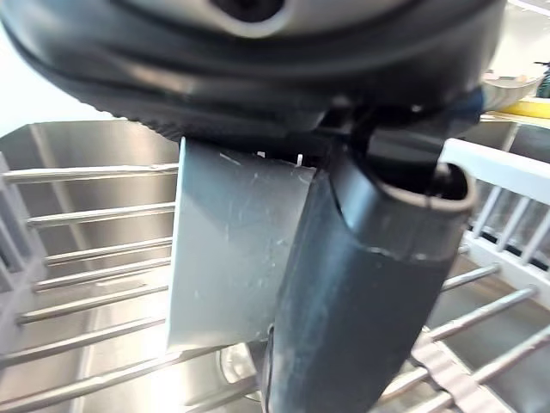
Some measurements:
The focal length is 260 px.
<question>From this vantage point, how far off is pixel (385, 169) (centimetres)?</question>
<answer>5.5 centimetres.</answer>
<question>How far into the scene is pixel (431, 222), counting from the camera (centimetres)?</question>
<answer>4.7 centimetres.</answer>
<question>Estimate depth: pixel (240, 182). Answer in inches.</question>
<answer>3.2 inches.</answer>
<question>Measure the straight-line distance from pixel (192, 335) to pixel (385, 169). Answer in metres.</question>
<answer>0.079 metres.</answer>
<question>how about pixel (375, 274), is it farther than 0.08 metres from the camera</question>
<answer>No.</answer>
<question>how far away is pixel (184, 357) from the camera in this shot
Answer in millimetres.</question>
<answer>109 millimetres.</answer>
